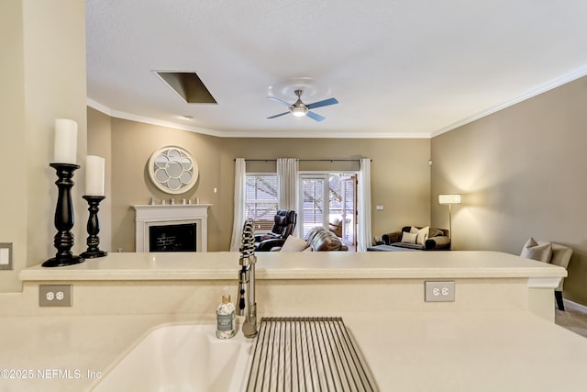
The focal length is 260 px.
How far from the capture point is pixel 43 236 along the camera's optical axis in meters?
1.16

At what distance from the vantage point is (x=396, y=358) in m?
0.76

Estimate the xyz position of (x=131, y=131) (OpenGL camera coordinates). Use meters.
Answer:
(-2.90, 1.15, -4.68)

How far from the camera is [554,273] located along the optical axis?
1.07 m

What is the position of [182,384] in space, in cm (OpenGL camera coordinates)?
(-39, -66, -92)

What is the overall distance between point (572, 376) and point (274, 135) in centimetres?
572

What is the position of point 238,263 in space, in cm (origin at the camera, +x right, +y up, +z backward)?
(-24, -29, -113)

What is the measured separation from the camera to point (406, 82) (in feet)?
10.8

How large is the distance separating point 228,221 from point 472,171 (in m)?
4.94

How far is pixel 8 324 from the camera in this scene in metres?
0.96

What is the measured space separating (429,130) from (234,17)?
5.06 meters

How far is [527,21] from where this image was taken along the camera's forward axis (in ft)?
7.04

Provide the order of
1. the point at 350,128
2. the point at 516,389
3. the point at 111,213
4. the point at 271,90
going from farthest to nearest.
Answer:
the point at 350,128 → the point at 111,213 → the point at 271,90 → the point at 516,389

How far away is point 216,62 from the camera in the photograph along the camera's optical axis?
2805 millimetres

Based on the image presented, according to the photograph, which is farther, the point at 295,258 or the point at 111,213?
the point at 111,213

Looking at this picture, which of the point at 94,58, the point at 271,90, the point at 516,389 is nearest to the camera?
the point at 516,389

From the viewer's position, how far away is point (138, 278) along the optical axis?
1.04 meters

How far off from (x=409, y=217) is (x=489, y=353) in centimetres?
565

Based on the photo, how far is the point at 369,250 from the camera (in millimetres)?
5250

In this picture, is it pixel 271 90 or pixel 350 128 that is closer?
pixel 271 90

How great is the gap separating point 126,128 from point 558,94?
6.38 metres

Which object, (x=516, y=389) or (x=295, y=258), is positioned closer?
(x=516, y=389)

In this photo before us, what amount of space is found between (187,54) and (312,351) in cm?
288
